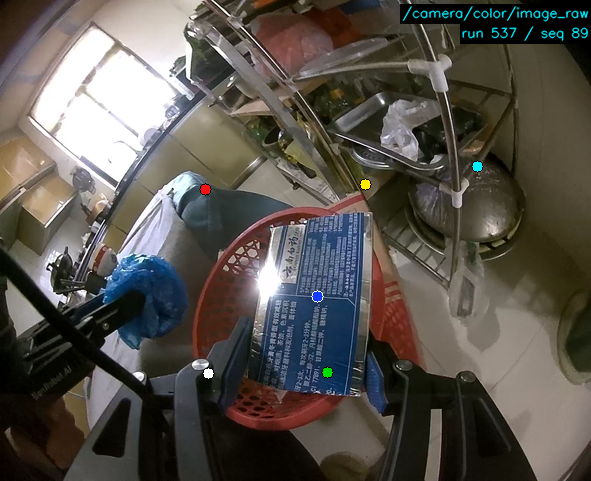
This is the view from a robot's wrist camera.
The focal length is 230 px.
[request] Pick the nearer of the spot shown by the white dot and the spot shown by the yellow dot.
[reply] spot shown by the white dot
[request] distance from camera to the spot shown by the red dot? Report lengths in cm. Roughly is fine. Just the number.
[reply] 41
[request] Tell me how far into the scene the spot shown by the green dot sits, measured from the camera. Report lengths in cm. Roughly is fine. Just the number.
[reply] 9
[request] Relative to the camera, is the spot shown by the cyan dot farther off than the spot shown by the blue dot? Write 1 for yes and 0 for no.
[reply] 1
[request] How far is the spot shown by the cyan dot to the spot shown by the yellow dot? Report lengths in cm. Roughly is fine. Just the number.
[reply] 41
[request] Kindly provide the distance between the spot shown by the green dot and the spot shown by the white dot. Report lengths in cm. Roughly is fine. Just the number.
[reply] 5
